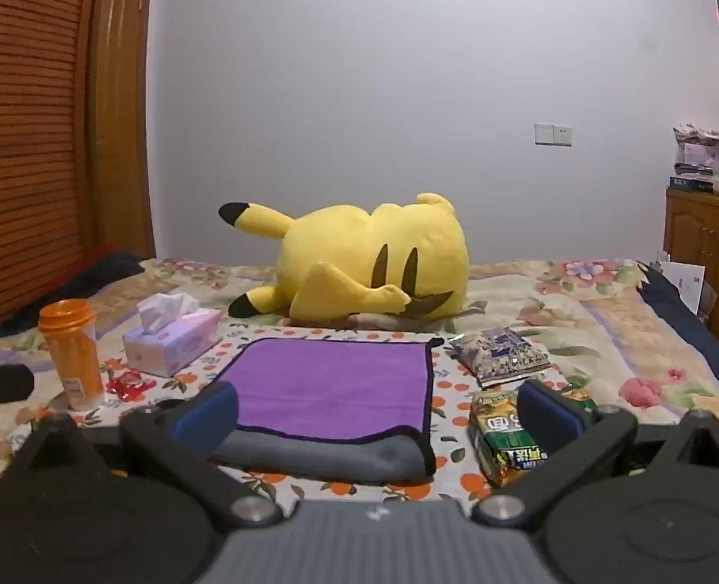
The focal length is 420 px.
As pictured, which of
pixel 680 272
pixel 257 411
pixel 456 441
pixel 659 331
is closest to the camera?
pixel 456 441

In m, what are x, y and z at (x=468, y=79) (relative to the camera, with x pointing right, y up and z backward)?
(0.468, 0.922, -1.632)

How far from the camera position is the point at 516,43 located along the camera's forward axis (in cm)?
153.9

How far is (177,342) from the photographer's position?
58.5 centimetres

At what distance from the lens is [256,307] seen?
0.898 m

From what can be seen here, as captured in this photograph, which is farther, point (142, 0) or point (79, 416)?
point (142, 0)

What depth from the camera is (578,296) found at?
2.978 feet

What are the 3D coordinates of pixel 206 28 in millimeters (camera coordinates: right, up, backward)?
(-800, 1335, -1754)

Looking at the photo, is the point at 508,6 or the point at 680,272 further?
the point at 508,6

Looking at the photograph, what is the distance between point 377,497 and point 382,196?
1.626 meters

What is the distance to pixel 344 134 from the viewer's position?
1804 millimetres

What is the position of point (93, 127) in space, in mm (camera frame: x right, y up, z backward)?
(-760, 458, -961)

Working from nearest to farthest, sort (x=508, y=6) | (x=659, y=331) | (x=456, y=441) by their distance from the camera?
1. (x=456, y=441)
2. (x=659, y=331)
3. (x=508, y=6)

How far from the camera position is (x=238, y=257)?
2068mm

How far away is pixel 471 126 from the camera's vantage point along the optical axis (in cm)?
169.1

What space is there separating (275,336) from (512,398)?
1.437 ft

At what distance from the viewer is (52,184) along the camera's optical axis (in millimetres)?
865

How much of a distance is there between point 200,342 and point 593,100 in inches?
71.80

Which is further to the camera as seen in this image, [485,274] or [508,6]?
[508,6]

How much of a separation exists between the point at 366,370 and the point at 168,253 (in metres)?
1.898

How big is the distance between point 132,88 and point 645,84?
2494mm

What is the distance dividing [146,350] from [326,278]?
1.077ft

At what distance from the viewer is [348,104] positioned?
176.1cm
